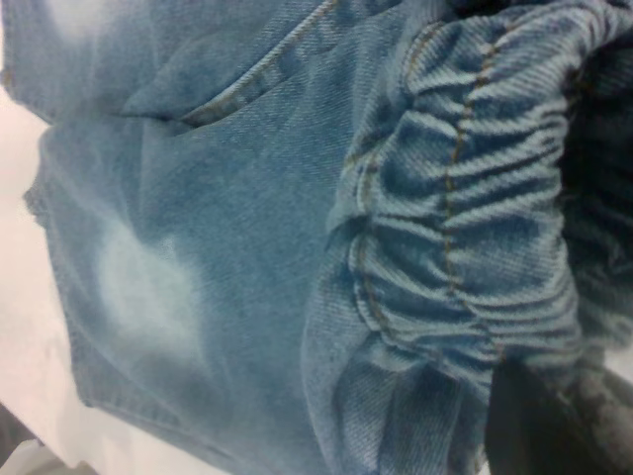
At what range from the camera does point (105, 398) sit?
16.68 inches

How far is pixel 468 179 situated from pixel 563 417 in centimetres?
5.7

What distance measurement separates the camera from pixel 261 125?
0.233m

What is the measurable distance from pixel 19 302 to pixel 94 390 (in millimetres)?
202

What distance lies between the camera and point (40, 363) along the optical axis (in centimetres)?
58.2

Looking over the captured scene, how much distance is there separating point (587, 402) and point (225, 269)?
0.589 feet

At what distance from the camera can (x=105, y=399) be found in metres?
0.424

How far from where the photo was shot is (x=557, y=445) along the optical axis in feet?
0.299

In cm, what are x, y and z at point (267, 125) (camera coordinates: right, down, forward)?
(-1.7, -4.5, 23.1)

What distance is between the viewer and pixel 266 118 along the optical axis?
0.231 metres

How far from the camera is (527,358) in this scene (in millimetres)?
129

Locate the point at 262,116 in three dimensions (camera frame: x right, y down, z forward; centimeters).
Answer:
(-1.9, -4.9, 23.2)

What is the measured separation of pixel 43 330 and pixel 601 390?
53.3 centimetres

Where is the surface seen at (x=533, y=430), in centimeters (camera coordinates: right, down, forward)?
(3.5, 3.0, 9.6)

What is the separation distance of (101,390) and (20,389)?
0.932 feet

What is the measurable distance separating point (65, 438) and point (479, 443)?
518mm

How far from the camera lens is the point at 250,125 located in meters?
0.237

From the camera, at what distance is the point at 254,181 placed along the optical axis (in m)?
0.243
